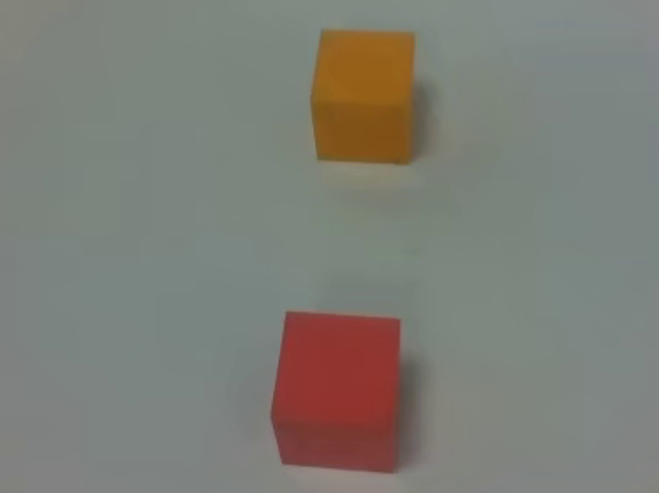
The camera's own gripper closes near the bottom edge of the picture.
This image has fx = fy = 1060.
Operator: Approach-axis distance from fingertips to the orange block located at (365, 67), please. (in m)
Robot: 0.33 meters
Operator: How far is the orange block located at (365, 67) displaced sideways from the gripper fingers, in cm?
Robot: 2 centimeters right
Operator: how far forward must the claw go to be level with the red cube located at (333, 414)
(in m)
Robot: 0.20 meters
